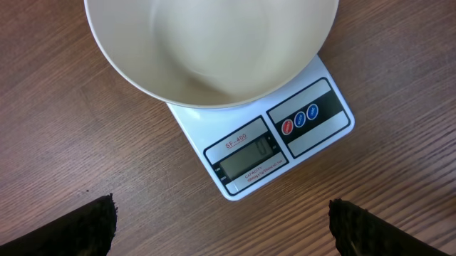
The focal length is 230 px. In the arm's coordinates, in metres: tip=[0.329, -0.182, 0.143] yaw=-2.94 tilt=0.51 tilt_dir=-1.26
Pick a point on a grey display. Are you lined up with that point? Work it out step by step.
Grey display: pixel (255, 153)
Going straight down, the gripper lands at: (234, 169)
Gap right in the image ≈ 0.021 m
Gap up in the image ≈ 0.016 m
Image right, in the arm's axes = (cos(yaw), sin(yaw)) = (cos(-2.94), sin(-2.94)) = (-0.980, -0.200)
Image up, in the arm's axes = (-sin(yaw), cos(yaw)) = (0.200, -0.980)
Move = gap right × image right + gap up × image up = 0.021 × (-0.980, -0.200) + 0.016 × (0.200, -0.980) = (-0.017, -0.020) m
Goal = tip + move = (0.329, -0.182) + (-0.017, -0.020) = (0.312, -0.202) m
Length of the move = √((-0.017)² + (-0.020)²) = 0.026 m
Lined up (within 0.02 m)? 0.026 ≥ 0.02, so no
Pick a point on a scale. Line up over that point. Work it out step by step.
Scale: pixel (252, 139)
Going straight down, the gripper lands at: (234, 169)
Gap right in the image ≈ 0.017 m
Gap up in the image ≈ 0.030 m
Image right, in the arm's axes = (cos(yaw), sin(yaw)) = (cos(-2.94), sin(-2.94)) = (-0.980, -0.200)
Image up, in the arm's axes = (-sin(yaw), cos(yaw)) = (0.200, -0.980)
Move = gap right × image right + gap up × image up = 0.017 × (-0.980, -0.200) + 0.030 × (0.200, -0.980) = (-0.011, -0.033) m
Goal = tip + move = (0.329, -0.182) + (-0.011, -0.033) = (0.318, -0.215) m
Length of the move = √((-0.011)² + (-0.033)²) = 0.035 m
Already lined up (within 0.02 m)? 0.035 ≥ 0.02, so no
